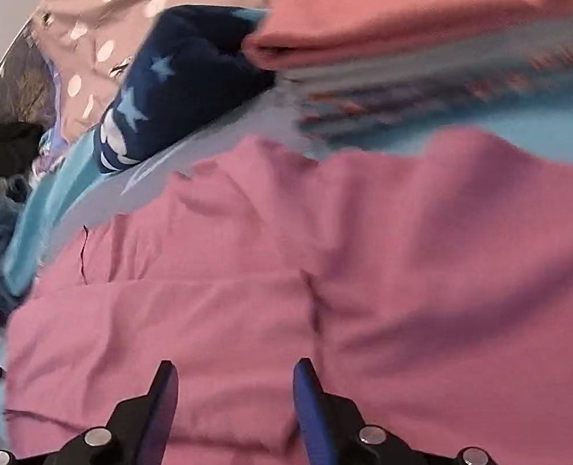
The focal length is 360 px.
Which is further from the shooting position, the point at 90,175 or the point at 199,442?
the point at 90,175

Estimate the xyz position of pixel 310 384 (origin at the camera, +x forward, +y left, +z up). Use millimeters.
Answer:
(101, -8, -45)

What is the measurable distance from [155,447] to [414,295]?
0.325ft

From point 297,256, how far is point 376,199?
0.145 feet

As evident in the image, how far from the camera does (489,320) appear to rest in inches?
4.35

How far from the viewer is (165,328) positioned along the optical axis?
0.603 feet

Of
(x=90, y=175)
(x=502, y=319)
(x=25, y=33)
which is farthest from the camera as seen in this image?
(x=25, y=33)

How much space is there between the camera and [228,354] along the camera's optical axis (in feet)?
0.497

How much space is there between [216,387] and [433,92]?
18.3 cm

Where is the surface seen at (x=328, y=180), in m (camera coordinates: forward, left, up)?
(0.172, -0.021, 0.026)

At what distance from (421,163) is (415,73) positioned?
0.055 meters

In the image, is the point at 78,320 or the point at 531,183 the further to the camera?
the point at 78,320

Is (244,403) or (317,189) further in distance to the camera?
(317,189)

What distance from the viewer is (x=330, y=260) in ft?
0.475

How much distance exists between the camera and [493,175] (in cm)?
12.8

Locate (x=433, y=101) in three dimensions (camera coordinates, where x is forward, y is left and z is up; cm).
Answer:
(17.2, -8.0, 7.2)

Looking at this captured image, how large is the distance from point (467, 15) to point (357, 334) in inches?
6.42

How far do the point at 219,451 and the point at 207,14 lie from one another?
0.323 metres

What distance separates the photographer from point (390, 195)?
153mm

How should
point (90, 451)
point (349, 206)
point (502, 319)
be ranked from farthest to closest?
point (349, 206)
point (502, 319)
point (90, 451)

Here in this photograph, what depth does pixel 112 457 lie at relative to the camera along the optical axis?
63 millimetres

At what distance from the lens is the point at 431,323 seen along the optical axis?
0.387 ft

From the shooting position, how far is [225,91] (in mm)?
292
